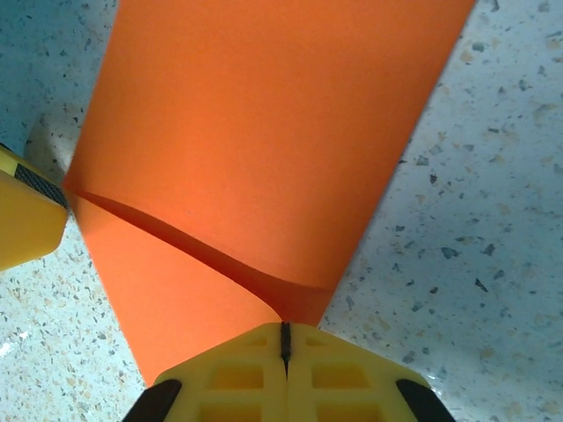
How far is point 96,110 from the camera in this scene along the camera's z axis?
134 mm

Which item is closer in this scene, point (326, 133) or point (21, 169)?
point (326, 133)

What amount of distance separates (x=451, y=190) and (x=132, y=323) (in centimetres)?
12.5

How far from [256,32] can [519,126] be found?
0.08 metres

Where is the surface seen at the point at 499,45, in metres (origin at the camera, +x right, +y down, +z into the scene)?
(0.055, -0.043, 0.087)

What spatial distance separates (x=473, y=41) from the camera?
8.9 cm

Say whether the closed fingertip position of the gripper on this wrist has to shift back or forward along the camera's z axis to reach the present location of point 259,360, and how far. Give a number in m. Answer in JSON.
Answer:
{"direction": "back", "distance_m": 0.023}

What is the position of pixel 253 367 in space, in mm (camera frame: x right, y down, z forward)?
(-6, 31, 70)

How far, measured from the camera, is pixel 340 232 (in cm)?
10.5

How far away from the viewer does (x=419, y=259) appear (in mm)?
99

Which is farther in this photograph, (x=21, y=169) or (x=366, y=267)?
(x=21, y=169)

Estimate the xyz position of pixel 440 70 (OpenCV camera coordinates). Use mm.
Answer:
(42, -39, 92)

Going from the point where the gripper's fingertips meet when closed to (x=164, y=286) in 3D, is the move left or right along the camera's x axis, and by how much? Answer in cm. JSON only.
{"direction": "left", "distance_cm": 4.5}

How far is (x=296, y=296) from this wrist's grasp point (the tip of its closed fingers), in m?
0.02

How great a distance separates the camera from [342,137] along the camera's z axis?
10.1 centimetres

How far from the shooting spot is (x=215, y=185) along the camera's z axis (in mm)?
118

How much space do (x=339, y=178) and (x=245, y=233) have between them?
0.04 m

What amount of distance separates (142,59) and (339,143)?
0.08 m

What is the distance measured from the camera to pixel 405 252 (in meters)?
0.10

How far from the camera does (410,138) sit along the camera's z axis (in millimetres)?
96

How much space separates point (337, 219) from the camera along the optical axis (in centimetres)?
10.5

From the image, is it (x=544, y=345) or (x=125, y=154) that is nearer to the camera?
(x=544, y=345)

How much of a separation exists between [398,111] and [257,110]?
43mm

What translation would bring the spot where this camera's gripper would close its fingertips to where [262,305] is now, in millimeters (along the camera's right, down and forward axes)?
(-8, -4, 22)

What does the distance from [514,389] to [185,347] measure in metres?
0.11
